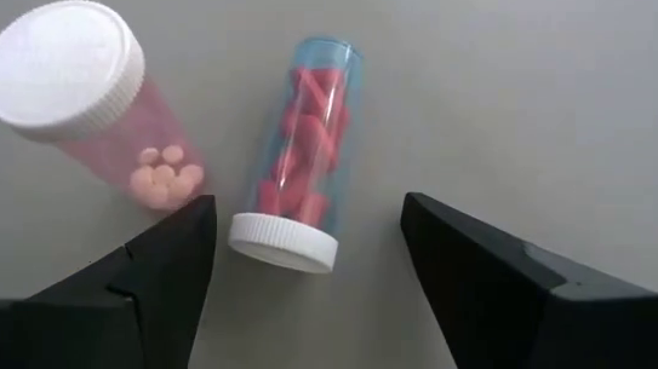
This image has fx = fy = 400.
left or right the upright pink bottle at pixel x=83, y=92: Left.
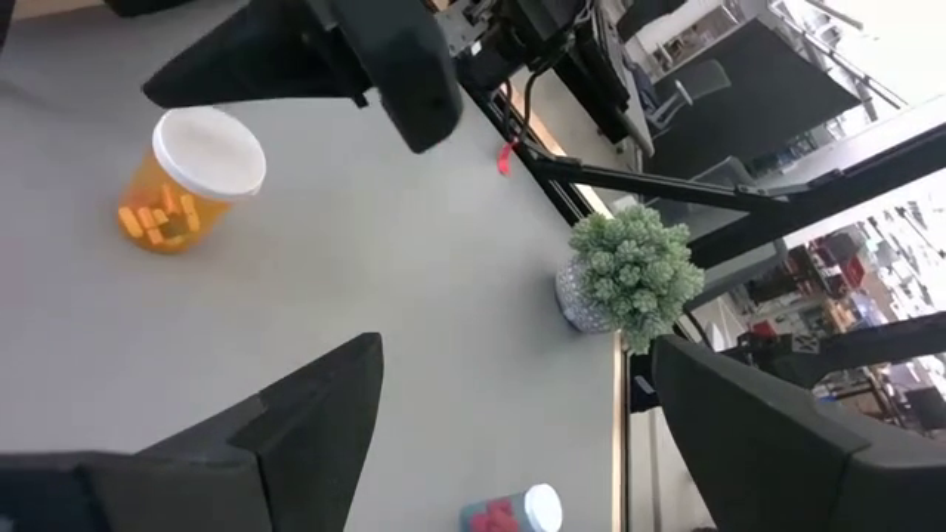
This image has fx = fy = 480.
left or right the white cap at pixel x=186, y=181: Left.
